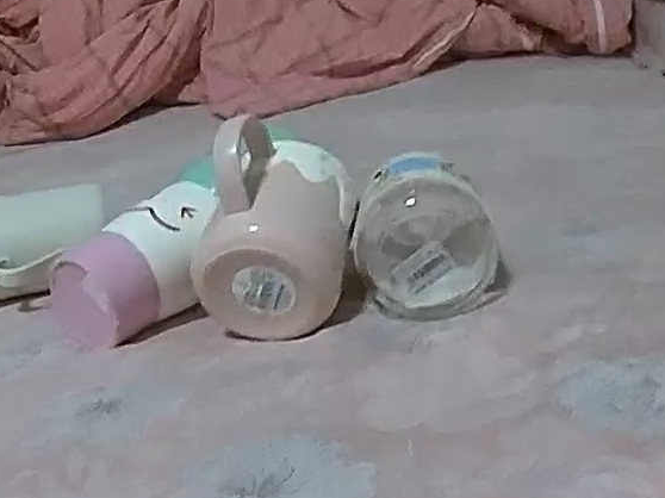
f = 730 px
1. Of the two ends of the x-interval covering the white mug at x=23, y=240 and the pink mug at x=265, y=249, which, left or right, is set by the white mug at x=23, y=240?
left
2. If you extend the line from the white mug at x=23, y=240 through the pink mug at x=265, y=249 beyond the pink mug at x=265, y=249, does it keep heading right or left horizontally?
right
